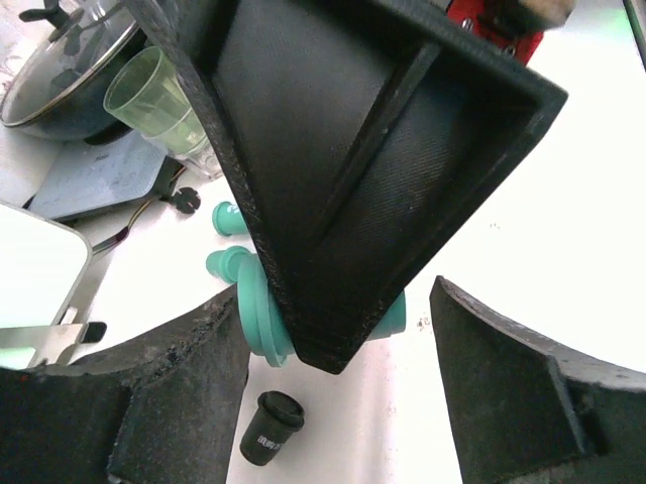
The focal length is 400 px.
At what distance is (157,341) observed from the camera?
8.5 centimetres

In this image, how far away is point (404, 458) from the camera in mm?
241

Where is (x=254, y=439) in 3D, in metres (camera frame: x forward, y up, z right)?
(0.263, -0.132, -0.046)

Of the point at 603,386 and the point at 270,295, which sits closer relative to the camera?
the point at 603,386

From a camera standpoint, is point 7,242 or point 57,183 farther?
point 57,183

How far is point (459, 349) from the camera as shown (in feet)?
0.40

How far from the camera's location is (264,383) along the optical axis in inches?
12.27

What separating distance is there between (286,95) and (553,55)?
1.185 ft

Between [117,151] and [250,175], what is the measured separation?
0.53m

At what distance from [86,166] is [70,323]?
0.795ft

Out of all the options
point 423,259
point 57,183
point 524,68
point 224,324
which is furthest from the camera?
point 57,183

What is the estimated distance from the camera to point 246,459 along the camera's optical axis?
10.40 inches

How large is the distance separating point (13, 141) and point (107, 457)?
69.3 centimetres

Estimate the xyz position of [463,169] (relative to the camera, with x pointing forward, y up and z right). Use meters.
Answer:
(0.078, 0.015, 0.028)

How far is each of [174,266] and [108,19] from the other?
36.6 centimetres

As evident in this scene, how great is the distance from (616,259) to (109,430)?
28.2 centimetres

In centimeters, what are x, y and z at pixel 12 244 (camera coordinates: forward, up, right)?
(39.6, -0.1, -31.5)

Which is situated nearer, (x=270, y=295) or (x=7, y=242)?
(x=270, y=295)

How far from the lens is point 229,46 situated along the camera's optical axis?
71 mm

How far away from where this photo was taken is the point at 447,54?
6.4cm

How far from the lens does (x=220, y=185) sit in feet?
1.53

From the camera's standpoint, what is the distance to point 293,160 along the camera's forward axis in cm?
8.0

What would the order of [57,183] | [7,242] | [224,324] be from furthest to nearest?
[57,183] > [7,242] > [224,324]
